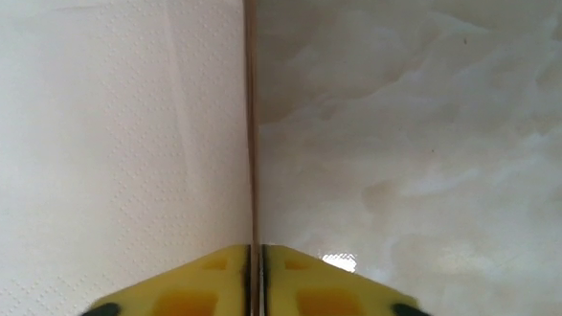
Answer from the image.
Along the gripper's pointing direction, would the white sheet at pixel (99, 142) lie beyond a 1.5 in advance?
Yes
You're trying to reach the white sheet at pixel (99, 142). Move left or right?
The white sheet at pixel (99, 142)? left.
